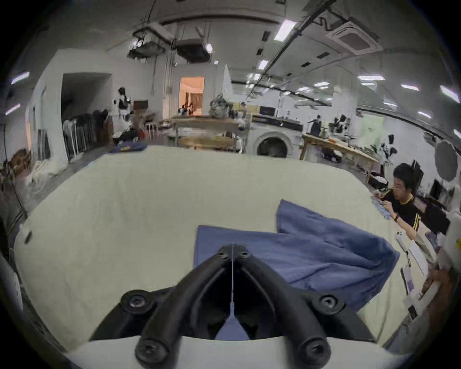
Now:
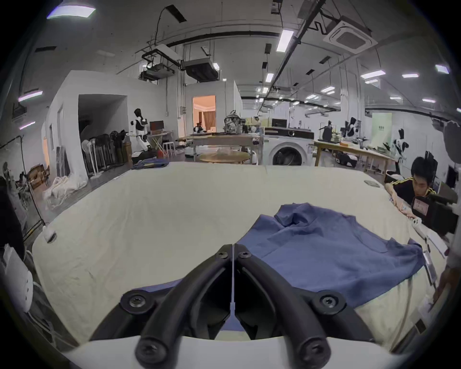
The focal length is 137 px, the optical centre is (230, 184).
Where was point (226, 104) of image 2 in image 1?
[215, 87]
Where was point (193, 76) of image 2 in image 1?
[184, 56]
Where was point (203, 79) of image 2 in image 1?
[193, 60]
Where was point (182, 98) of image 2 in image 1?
[169, 77]
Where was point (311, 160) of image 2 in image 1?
[296, 152]
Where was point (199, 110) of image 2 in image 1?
[186, 91]
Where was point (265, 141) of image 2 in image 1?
[252, 128]
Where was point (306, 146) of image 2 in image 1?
[293, 138]
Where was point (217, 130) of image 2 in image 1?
[202, 113]
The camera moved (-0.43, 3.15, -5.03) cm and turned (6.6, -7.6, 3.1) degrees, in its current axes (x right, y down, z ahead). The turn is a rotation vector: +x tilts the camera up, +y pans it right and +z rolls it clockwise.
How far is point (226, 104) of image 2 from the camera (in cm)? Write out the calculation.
Same point in image 1: (215, 87)
Lens distortion: too large to triangulate
Depth ≈ 560.1 cm
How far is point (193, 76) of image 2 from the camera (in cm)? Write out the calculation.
Same point in image 1: (184, 56)
Lens distortion: too large to triangulate
Depth ≈ 439.6 cm
